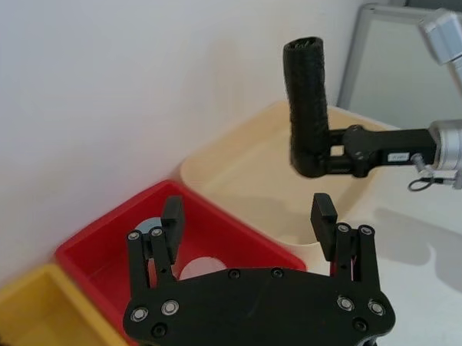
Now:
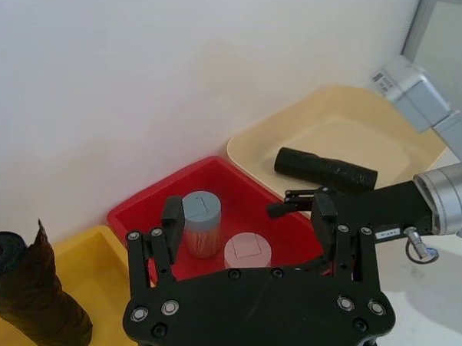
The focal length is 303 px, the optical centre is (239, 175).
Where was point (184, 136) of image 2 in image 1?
[134, 163]
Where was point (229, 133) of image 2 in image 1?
[181, 156]
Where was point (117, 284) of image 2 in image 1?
[68, 326]
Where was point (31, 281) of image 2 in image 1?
out of view
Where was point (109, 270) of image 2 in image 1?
[59, 312]
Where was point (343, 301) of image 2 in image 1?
on the gripper
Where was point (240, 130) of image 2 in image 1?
[193, 151]
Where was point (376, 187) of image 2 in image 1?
hidden
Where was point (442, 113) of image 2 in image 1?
moved
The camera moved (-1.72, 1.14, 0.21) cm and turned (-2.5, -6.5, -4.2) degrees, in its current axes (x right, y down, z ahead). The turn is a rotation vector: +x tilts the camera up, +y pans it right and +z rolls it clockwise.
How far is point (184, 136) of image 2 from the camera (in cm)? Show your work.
In image 1: (134, 163)
Lens distortion: small
Without the rotation = (134, 163) rotated by (2.5, 6.5, 4.2) degrees = (172, 144)
Parallax in x = 172 − 184 = -12 px
Pixels from centre = 172 − 239 = -67 px
Depth = (focal length × move right − pixels from centre × move ahead) ÷ parallax = (303 × (-1.72) − (-67) × 0.21) ÷ (-12) = (-521.16 − (-14.07)) ÷ (-12) = -507.09 ÷ (-12) = 42.3 cm
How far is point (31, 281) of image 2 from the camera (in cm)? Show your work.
In image 1: out of view, so can't triangulate
Depth ≈ 22.3 cm
